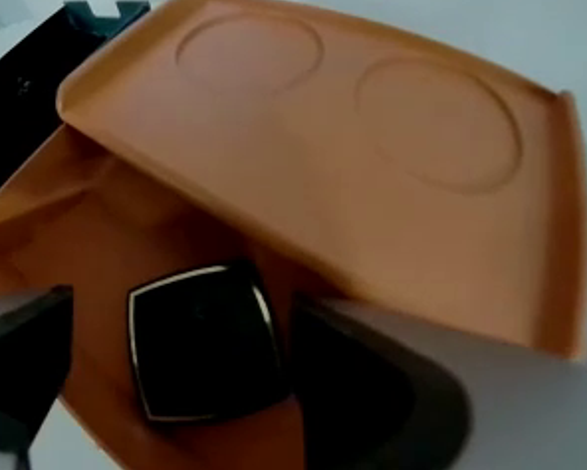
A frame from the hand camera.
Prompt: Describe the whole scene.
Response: An orange-brown container sits on a pale surface, with a matching panel marked by two round outlines lying over part of it. A glossy black square object with rounded corners is inside the container, between dark gripper fingers. Another black object is partly visible in the upper left corner.

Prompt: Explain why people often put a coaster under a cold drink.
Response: A coaster catches the moisture that forms on the glass and helps protect the table from water marks.

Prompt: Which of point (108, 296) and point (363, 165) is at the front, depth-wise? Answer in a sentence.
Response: Point (363, 165) is closer to the camera.

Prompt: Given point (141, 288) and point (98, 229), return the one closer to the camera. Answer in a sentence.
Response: The closer one is point (141, 288).

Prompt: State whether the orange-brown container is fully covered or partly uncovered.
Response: It is partly uncovered, so some of its inside can be seen.

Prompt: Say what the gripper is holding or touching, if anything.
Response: Nothing that can be clearly seen

